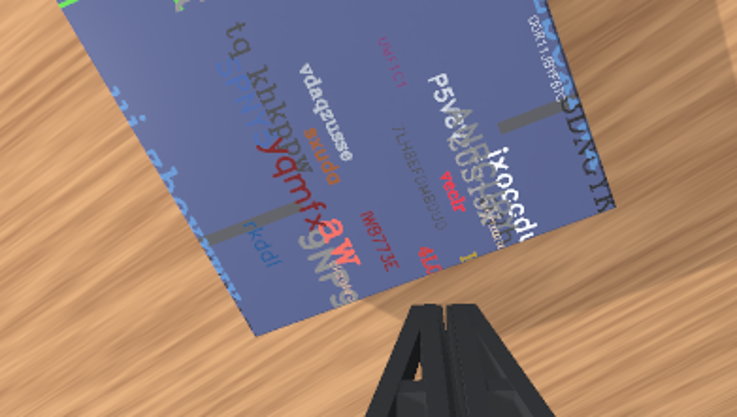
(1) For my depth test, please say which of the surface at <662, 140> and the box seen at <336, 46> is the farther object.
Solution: The surface at <662, 140>.
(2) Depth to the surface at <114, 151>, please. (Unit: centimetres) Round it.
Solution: 25 centimetres.
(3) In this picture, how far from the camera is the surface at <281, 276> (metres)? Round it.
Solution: 0.22 metres.
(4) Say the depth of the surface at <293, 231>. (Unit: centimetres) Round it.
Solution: 21 centimetres.
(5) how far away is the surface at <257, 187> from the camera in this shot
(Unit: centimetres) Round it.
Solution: 21 centimetres.
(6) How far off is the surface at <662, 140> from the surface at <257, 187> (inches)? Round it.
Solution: 5 inches.
